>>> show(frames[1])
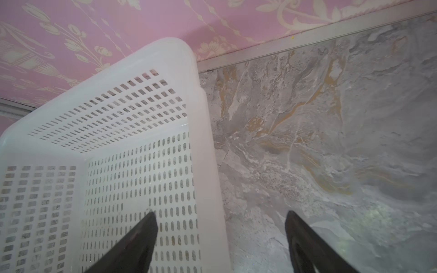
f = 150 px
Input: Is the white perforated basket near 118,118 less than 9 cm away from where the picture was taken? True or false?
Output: false
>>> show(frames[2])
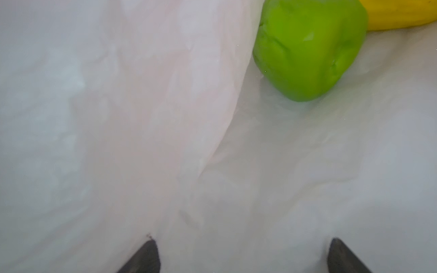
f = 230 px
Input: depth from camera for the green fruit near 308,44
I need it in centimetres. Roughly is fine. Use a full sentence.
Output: In this image, the depth of the green fruit near 308,44 is roughly 13 cm.
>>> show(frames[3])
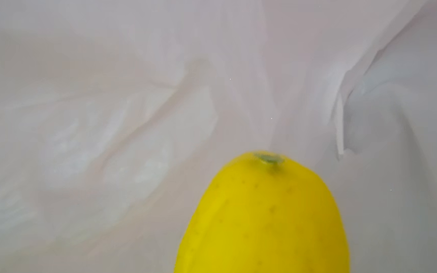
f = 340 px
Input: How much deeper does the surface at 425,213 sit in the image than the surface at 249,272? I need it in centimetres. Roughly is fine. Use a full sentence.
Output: The distance from the camera to the surface at 425,213 minus the distance to the surface at 249,272 comes out to 10 cm.
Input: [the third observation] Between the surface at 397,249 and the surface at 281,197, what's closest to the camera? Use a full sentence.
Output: Between the surface at 397,249 and the surface at 281,197, the one more in the foreground is the surface at 281,197.
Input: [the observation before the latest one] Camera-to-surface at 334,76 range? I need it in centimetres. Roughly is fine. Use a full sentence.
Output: The picture puts the surface at 334,76 at a depth of 14 cm.
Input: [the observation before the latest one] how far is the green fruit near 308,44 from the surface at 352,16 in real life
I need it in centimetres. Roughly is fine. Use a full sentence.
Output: The Euclidean distance from the surface at 352,16 to the green fruit near 308,44 measures 4 cm.
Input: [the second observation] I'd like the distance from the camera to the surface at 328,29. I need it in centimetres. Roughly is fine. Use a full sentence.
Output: The surface at 328,29 appears at a camera distance of 13 cm.
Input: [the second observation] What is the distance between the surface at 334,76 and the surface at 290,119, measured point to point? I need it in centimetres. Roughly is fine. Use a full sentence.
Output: The segment joining the surface at 334,76 and the surface at 290,119 has a length of 4 cm.
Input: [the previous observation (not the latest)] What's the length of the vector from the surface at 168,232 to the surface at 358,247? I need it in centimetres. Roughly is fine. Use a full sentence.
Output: The segment joining the surface at 168,232 and the surface at 358,247 has a length of 12 cm.
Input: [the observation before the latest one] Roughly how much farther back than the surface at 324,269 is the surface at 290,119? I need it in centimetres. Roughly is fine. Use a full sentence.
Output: Relative to the surface at 324,269, the surface at 290,119 is further back by 5 cm.
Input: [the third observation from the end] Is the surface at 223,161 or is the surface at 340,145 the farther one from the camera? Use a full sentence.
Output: Out of the surface at 223,161 and the surface at 340,145, the one further from the camera is the surface at 223,161.
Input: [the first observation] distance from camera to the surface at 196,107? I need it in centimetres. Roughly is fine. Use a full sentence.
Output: The surface at 196,107 has a depth from the camera of 11 cm.
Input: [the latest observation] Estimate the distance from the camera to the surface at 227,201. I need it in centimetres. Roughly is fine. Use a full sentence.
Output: The surface at 227,201 sits 7 cm from the camera.
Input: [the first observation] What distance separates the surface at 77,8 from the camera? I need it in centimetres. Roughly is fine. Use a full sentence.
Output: From where the picture was taken, the surface at 77,8 is about 19 cm away.
